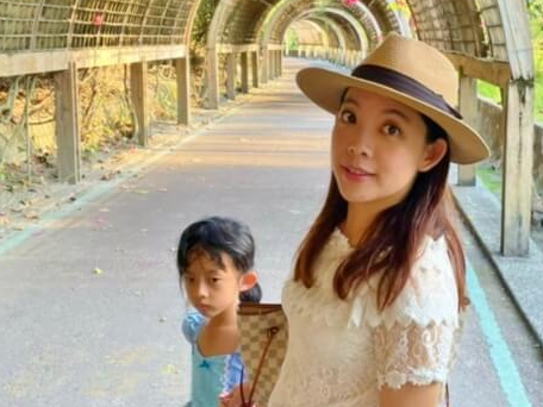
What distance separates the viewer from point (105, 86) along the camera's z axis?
1466cm

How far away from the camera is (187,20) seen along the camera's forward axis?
677 inches

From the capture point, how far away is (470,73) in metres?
9.09

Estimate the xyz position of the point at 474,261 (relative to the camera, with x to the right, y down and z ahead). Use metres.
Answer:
(1.70, 0.49, 7.15)

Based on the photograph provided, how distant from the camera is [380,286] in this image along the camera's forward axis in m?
1.55

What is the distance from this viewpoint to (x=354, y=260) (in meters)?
1.60

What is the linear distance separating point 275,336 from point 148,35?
1313 cm

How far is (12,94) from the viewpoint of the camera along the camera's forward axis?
371 inches

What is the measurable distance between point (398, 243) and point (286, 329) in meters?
0.44

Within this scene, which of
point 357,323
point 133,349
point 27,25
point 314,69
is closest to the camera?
point 357,323

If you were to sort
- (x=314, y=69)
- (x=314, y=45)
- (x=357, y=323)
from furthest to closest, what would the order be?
(x=314, y=45) > (x=314, y=69) > (x=357, y=323)

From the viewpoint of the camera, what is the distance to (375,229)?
165cm

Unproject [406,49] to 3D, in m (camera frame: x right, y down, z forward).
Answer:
(0.26, -0.30, 1.67)

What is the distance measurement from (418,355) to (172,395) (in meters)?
3.16

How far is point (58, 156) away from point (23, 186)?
79 cm

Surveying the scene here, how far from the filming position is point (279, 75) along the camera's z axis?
4051 cm

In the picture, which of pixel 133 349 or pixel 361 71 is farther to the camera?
pixel 133 349

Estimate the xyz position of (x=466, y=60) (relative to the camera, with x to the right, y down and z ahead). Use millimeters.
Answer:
(2114, -1564, 9262)

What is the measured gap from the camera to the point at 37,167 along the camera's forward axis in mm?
11221

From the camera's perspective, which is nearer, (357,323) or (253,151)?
(357,323)

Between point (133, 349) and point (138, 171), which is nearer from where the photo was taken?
point (133, 349)

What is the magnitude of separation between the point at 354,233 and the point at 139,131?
41.9 ft

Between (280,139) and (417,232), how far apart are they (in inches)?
544
